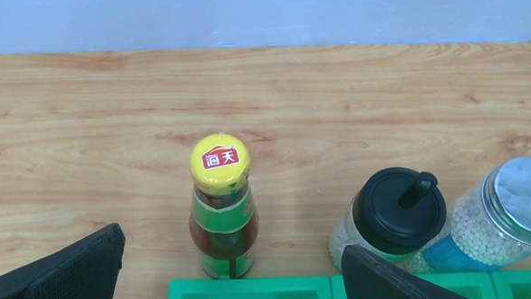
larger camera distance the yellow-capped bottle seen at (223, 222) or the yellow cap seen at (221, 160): the yellow-capped bottle
